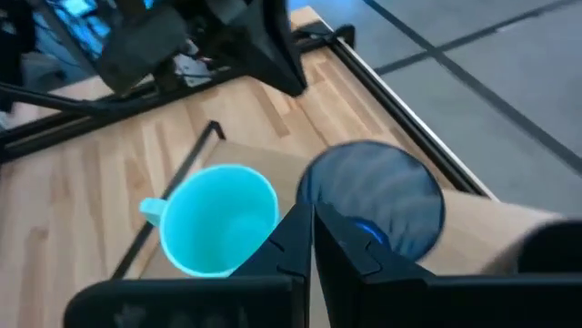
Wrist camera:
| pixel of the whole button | not in frame |
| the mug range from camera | 27.0 cm |
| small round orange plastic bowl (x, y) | not in the image |
